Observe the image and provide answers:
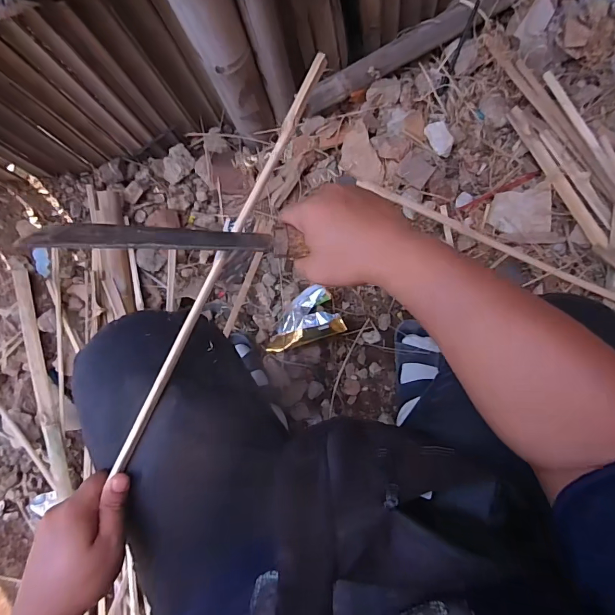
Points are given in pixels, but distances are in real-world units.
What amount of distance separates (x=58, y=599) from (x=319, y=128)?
2.421ft

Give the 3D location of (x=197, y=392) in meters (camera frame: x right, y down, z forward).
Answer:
(-0.112, 0.087, 0.400)

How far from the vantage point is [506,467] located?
1.028ft

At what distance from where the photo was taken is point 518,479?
305 mm

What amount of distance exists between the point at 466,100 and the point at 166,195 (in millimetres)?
576

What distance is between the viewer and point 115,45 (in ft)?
1.91

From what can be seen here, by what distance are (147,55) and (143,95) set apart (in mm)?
71

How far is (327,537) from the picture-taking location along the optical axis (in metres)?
0.24

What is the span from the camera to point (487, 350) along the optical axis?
290mm

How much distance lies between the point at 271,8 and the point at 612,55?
62.3cm

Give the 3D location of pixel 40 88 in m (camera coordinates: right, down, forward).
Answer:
(-0.397, -0.325, 0.606)

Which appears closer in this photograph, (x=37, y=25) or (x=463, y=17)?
(x=37, y=25)

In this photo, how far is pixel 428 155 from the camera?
0.73 metres

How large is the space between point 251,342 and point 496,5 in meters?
0.72

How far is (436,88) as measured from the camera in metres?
0.73

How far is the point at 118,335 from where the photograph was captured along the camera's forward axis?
39.8cm

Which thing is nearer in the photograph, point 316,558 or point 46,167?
point 316,558

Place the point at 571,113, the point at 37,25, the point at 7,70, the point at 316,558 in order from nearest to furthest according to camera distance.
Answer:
the point at 316,558
the point at 37,25
the point at 7,70
the point at 571,113

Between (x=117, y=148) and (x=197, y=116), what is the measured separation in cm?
15.9

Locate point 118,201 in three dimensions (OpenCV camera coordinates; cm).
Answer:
(-34.6, -19.4, 74.0)

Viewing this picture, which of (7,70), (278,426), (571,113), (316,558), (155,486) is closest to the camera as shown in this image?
(316,558)

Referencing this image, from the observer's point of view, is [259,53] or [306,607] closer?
[306,607]

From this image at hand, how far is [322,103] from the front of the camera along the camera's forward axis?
712 mm
